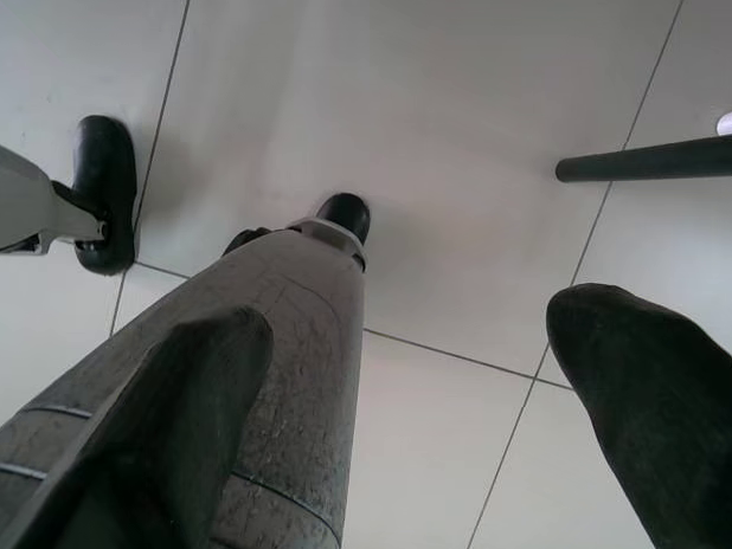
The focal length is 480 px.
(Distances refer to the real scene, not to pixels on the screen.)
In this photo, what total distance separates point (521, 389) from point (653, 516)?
0.627 metres

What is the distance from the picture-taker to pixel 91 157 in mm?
558

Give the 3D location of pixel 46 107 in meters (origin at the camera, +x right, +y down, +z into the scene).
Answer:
(-0.386, -0.203, 0.576)

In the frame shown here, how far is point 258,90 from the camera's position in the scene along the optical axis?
572 millimetres

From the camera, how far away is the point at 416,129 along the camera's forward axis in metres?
0.582

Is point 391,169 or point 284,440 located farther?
point 391,169

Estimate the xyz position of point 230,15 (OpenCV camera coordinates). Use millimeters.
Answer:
(-159, -303, 554)

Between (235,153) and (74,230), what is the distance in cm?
19.7

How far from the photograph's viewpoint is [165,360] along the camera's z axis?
0.234ft

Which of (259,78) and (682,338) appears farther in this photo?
(259,78)

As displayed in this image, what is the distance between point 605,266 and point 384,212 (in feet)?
0.957

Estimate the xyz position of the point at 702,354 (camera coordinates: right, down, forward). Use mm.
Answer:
(47, 11, 66)

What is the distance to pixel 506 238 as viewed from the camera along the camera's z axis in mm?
608

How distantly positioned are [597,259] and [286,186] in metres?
0.406

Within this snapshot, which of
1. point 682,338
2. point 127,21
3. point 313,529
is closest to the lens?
point 682,338

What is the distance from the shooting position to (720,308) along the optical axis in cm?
61.6

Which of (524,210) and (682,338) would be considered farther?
(524,210)

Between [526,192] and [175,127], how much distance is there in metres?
0.441

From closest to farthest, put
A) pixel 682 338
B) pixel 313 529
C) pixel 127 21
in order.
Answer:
pixel 682 338 < pixel 313 529 < pixel 127 21

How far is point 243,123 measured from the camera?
22.83 inches

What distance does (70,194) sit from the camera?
498mm

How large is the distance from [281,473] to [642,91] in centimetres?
65.8

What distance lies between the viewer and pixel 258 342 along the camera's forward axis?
0.099 m
